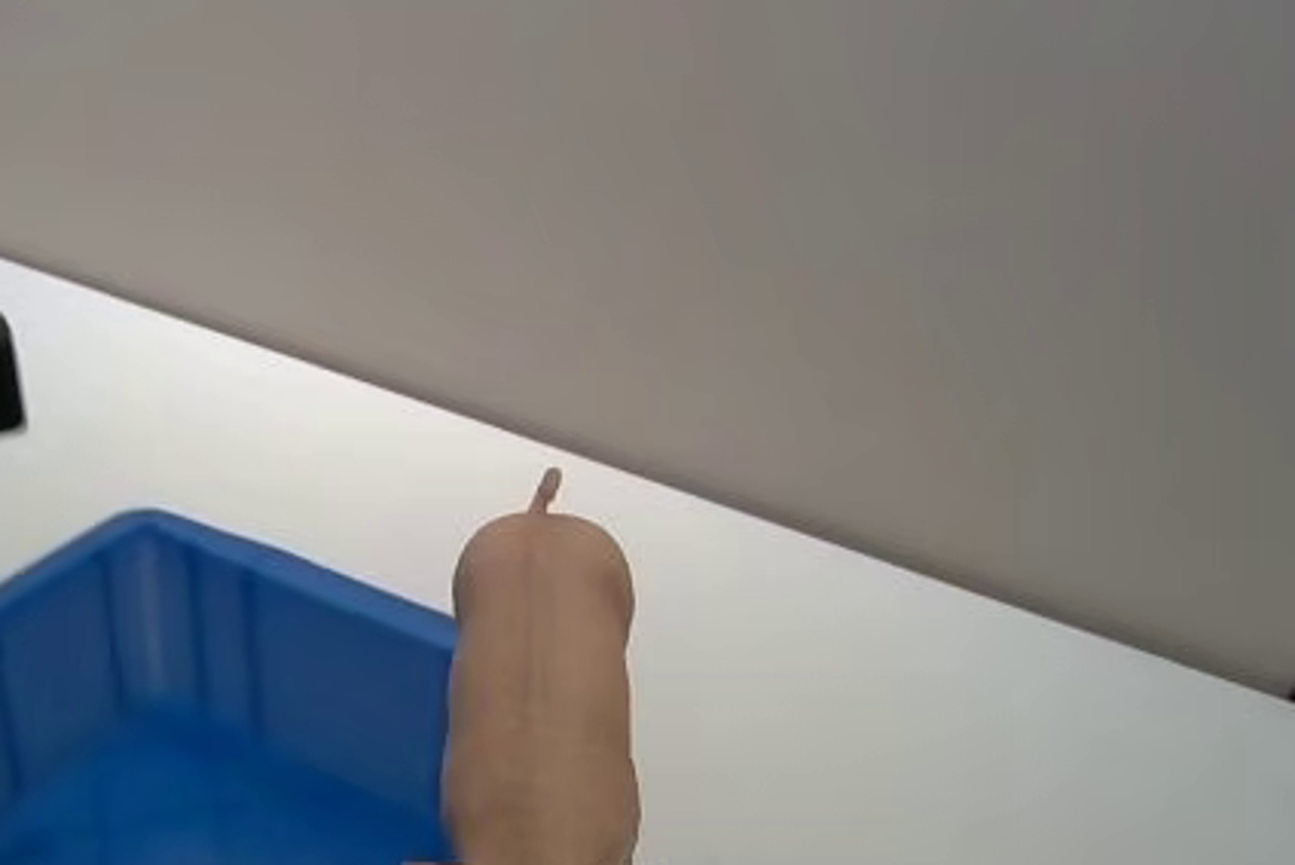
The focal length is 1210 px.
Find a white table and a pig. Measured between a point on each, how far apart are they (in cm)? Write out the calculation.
White table: at (991, 799), depth ≈ 42.6 cm
Pig: at (539, 707), depth ≈ 17.5 cm
Gap across the image ≈ 17.8 cm
Depth gap = 42.6 - 17.5 = 25.1 cm
Straight-line distance = sqrt(gap across the image^2 + depth gap^2) = sqrt(17.8^2 + 25.1^2) = 30.8 cm
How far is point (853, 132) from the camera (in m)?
0.48
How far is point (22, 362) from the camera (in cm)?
63.9
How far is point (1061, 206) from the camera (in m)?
0.46
